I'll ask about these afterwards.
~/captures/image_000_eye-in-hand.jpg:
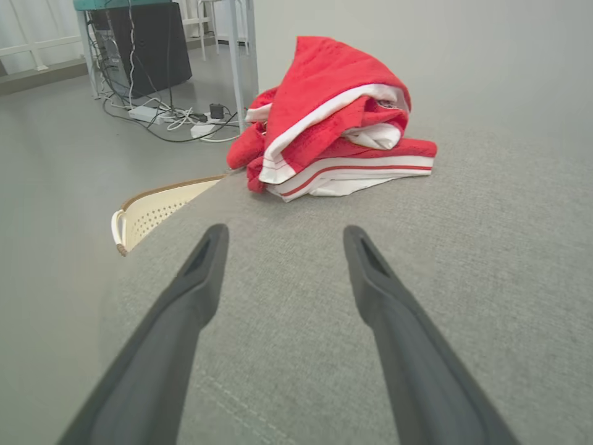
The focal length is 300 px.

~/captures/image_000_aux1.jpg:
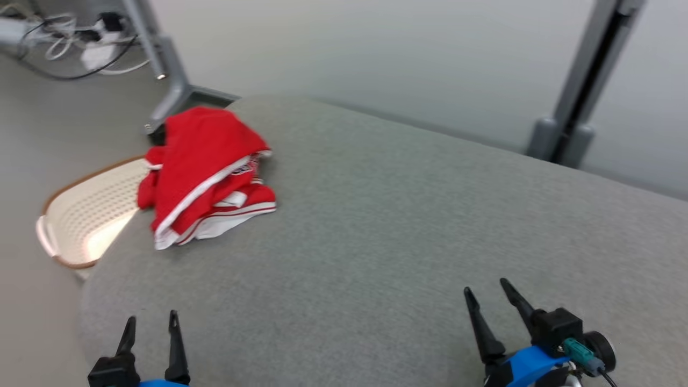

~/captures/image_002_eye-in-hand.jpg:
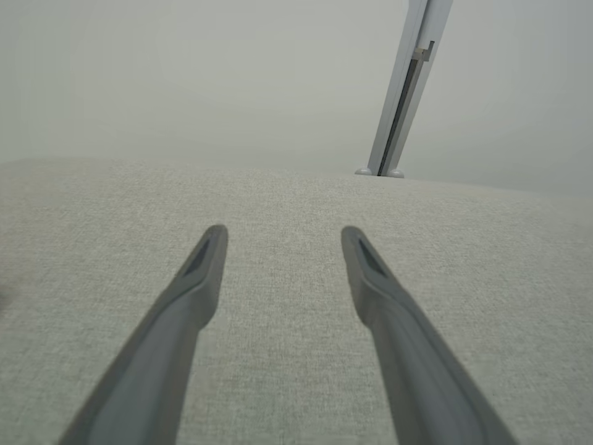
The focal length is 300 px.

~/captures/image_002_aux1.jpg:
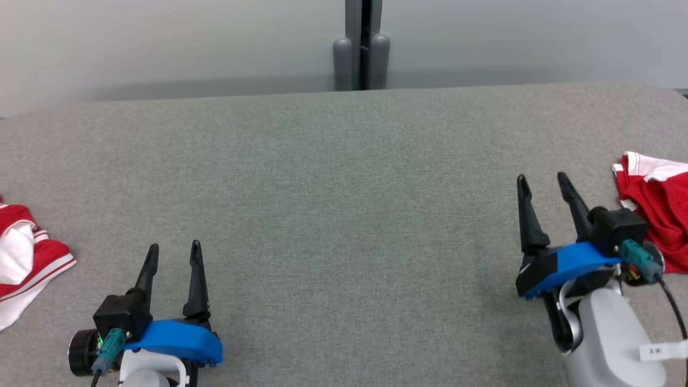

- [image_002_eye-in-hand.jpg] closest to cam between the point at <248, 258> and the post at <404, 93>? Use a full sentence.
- Comparing the point at <248, 258> with the post at <404, 93>, the nearer to the camera is the point at <248, 258>.
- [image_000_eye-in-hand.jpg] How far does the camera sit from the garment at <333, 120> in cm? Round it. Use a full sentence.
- In camera coordinates, the garment at <333, 120> has a depth of 25 centimeters.
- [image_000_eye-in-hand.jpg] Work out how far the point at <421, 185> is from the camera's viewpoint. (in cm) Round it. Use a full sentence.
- The camera sees the point at <421, 185> at a depth of 27 centimeters.
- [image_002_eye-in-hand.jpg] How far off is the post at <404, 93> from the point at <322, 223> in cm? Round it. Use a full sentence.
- The distance from the point at <322, 223> to the post at <404, 93> is 47 centimeters.
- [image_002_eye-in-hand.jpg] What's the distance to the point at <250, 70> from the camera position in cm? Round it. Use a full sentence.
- The point at <250, 70> has a depth from the camera of 54 centimeters.
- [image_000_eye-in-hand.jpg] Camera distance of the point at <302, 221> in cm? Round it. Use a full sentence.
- Along the camera's viewing axis, the point at <302, 221> is 24 centimeters out.
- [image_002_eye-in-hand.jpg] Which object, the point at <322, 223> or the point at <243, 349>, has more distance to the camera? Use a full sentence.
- Of the point at <322, 223> and the point at <243, 349>, the one sitting further away is the point at <322, 223>.
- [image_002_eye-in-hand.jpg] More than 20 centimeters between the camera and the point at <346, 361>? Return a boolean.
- False
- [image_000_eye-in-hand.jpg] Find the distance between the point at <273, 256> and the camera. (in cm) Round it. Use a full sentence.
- Along the camera's viewing axis, the point at <273, 256> is 22 centimeters out.
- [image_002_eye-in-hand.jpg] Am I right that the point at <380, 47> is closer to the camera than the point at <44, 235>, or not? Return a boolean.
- False
